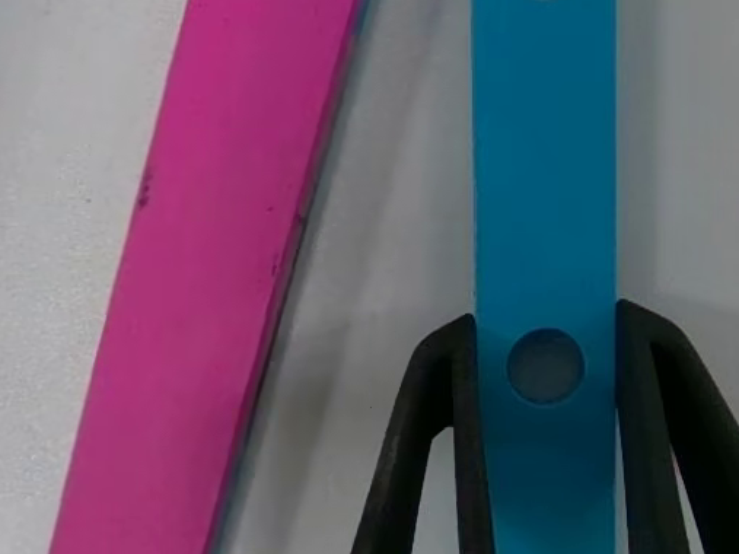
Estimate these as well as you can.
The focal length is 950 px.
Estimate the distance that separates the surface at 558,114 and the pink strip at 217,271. 4.6 cm
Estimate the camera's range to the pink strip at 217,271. 11.9 cm
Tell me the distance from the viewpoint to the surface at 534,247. 11.8 cm
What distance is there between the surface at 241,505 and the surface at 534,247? 5.3 cm
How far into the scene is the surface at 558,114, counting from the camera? 11.7 cm
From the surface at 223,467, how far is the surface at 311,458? 1.5 cm
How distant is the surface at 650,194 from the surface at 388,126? 3.6 cm
